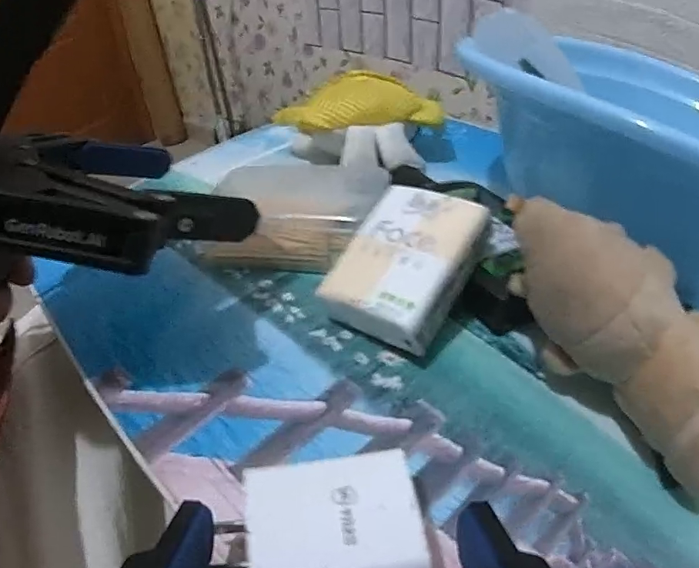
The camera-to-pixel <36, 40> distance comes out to 11.5 centimeters.
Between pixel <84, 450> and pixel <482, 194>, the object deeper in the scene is pixel <482, 194>.
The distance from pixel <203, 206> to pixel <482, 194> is 14.2 centimeters.
